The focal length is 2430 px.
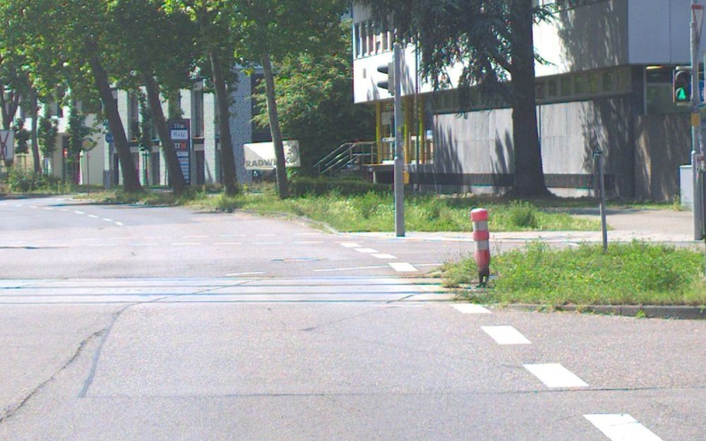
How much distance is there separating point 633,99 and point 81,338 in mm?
52151

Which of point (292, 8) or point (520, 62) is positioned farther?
point (520, 62)

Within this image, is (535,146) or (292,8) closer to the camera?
(292,8)

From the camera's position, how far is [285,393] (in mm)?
14792

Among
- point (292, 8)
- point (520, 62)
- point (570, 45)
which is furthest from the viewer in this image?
point (570, 45)

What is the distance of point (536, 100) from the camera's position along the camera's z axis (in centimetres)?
6800

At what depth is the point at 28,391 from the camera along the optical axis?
49.2 ft

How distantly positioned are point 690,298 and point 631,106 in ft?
165

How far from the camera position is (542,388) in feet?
49.0

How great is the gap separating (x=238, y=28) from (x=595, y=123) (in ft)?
37.0

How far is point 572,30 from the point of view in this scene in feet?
242

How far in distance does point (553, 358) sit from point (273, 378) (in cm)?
216

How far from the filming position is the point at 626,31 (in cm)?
6846

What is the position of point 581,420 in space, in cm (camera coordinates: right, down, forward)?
(124, 108, 1327)

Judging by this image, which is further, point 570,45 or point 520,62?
point 570,45

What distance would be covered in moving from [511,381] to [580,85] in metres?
60.4

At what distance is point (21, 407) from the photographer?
559 inches

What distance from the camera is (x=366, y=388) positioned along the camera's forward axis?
1502 centimetres

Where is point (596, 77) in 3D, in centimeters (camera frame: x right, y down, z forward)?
(739, -430, 7369)

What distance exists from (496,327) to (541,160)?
49559 millimetres

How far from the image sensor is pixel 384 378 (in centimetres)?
1580

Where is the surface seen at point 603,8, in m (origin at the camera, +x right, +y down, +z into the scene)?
(7.30, -6.15, 70.81)

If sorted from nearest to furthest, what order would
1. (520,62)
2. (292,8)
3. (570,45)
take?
(292,8)
(520,62)
(570,45)
